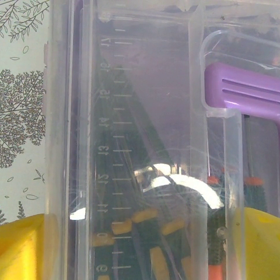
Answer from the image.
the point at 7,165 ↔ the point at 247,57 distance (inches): 9.8
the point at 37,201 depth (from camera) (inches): 7.7
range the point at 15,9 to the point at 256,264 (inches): 10.0
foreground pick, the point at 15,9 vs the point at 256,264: point at 256,264
